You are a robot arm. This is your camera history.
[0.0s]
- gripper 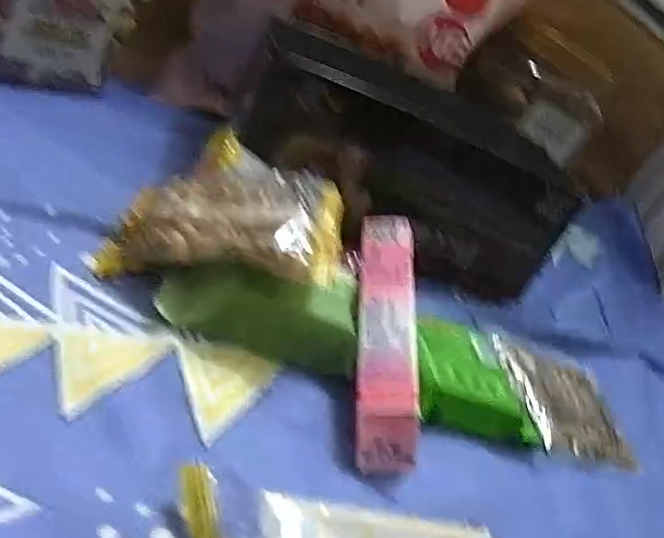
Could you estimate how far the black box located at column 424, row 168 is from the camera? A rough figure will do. roughly 36 centimeters
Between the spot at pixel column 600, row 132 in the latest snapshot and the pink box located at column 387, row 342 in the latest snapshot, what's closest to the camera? the pink box located at column 387, row 342 in the latest snapshot
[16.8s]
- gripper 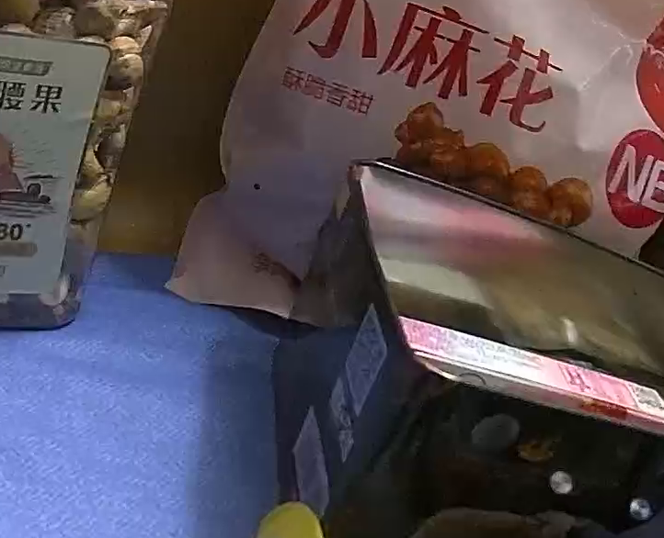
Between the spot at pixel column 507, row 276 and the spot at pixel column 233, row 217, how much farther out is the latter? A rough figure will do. roughly 8 centimeters
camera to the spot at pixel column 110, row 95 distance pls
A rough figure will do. roughly 19 centimeters
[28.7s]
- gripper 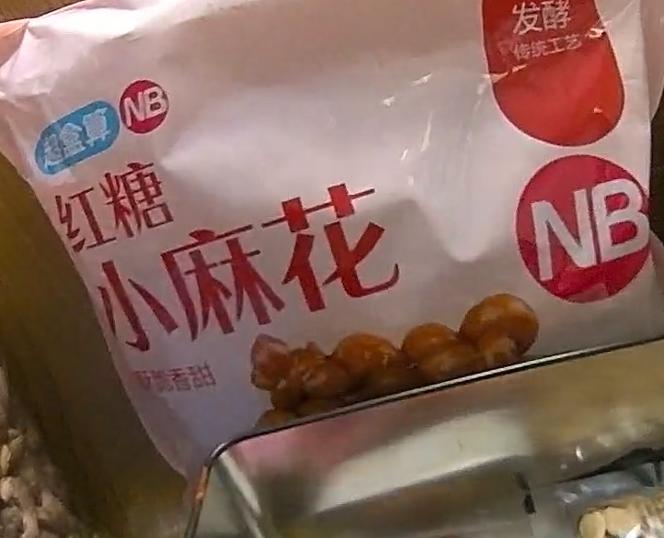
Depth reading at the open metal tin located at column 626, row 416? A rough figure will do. roughly 19 centimeters
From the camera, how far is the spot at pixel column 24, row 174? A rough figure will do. roughly 21 centimeters
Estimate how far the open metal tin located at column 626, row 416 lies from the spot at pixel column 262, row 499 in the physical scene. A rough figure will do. roughly 12 centimeters
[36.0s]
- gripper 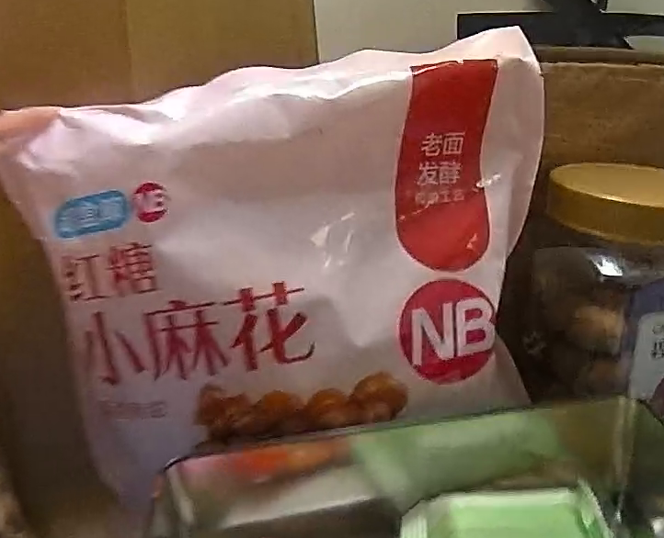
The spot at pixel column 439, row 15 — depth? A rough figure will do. roughly 33 centimeters
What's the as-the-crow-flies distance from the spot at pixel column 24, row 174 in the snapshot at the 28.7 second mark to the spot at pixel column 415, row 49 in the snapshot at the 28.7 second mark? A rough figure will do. roughly 13 centimeters
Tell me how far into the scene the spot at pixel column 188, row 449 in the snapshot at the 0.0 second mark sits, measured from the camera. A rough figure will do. roughly 20 centimeters
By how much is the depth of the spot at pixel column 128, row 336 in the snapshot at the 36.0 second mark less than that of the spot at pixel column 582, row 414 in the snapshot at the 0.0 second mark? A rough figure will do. 8 centimeters
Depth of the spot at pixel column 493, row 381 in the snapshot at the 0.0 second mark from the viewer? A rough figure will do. roughly 30 centimeters
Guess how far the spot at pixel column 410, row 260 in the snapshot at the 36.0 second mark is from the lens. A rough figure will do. roughly 28 centimeters
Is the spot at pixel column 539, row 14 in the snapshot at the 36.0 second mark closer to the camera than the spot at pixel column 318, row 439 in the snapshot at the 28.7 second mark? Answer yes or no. no
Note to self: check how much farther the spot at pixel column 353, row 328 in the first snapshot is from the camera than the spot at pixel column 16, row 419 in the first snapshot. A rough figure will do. roughly 9 centimeters
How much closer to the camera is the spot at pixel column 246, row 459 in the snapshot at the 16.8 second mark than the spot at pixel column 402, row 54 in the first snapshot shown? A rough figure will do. 25 centimeters
